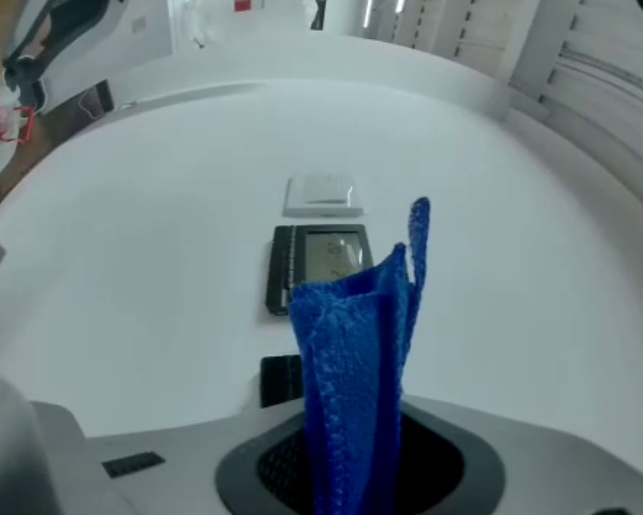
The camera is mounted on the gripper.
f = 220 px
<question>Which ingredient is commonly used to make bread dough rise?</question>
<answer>Yeast</answer>
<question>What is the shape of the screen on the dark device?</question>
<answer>The screen is roughly rectangular.</answer>
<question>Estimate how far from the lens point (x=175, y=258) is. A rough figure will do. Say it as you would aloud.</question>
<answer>eight inches</answer>
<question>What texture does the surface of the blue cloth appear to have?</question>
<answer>Fuzzy, like terry cloth</answer>
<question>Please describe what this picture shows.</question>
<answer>A blue cloth is held upright in front of a white surface, on which a dark device with a grey screen and a small white object are resting.</answer>
